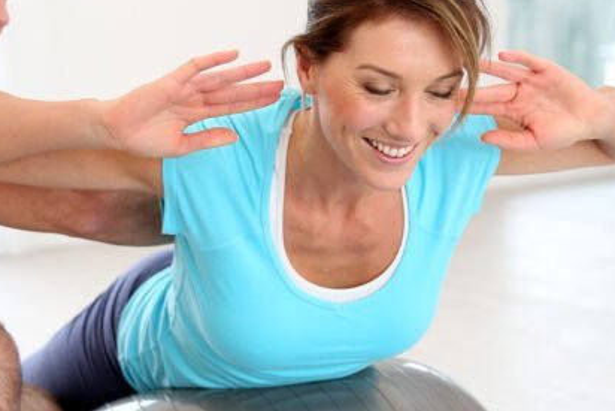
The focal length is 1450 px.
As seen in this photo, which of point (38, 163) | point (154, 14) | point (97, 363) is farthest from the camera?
point (154, 14)

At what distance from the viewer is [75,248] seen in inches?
215

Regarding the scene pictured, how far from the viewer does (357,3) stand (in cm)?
162

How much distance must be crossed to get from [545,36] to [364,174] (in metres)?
5.38

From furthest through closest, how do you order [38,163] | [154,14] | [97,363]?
[154,14] > [97,363] > [38,163]

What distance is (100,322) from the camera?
6.98 feet

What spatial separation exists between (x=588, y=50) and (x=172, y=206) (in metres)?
5.59

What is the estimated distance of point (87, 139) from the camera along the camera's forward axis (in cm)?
162

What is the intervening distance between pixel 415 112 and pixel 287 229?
0.78 ft

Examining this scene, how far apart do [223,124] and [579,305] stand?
101 inches

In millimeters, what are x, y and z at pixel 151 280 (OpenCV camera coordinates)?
(-224, 107, 2082)

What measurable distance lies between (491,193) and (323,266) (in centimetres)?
477

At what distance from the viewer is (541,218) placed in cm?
571

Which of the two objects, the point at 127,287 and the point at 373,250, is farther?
the point at 127,287

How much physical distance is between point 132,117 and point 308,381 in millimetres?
426

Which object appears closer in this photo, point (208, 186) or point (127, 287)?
point (208, 186)

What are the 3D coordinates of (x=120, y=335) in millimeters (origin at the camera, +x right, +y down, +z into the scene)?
(-263, 182, 2034)

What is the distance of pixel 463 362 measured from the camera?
3.57 meters

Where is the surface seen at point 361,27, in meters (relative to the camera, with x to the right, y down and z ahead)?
(0.06, -0.20, 1.61)

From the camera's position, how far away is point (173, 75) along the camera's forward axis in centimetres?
156

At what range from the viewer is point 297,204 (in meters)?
1.76

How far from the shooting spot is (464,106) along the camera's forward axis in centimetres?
167

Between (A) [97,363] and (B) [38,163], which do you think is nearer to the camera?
(B) [38,163]
